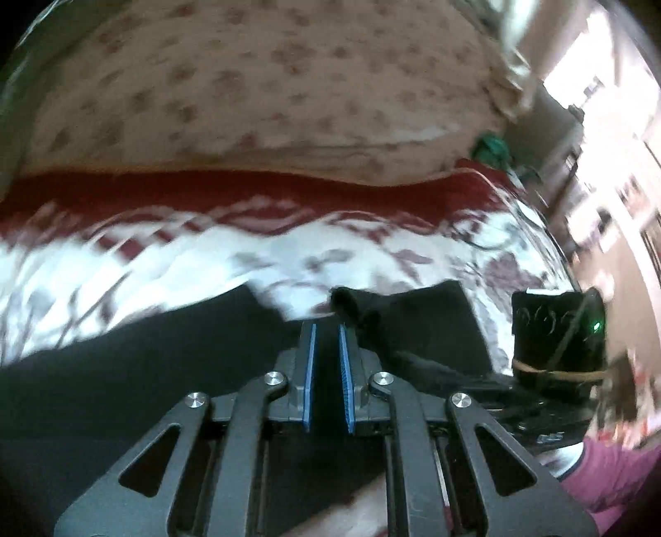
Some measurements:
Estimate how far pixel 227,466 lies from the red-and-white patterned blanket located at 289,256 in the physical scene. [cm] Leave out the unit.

20.1

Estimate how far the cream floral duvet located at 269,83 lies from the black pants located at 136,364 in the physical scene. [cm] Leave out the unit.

34.2

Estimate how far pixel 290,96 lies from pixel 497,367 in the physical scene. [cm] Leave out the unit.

46.7

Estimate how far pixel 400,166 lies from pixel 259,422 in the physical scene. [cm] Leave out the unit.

48.9

